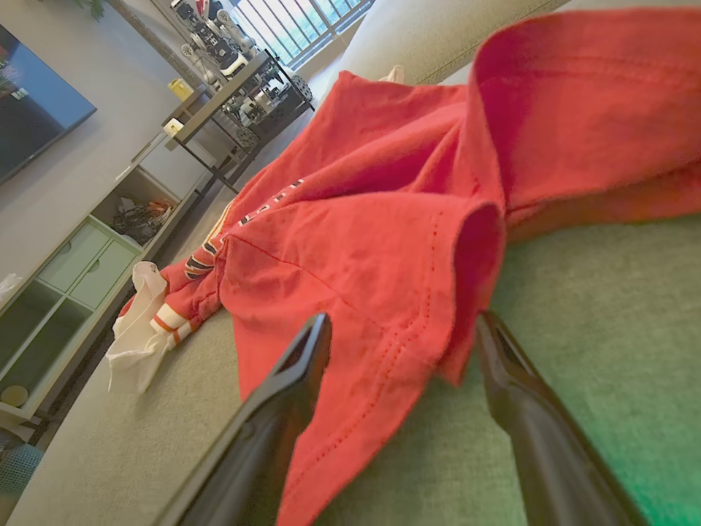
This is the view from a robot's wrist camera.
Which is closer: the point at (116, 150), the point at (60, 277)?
point at (60, 277)
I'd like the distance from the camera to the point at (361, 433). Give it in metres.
0.1
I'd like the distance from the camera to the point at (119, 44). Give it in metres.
3.1
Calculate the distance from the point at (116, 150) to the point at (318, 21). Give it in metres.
2.2
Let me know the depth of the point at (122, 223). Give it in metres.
2.5
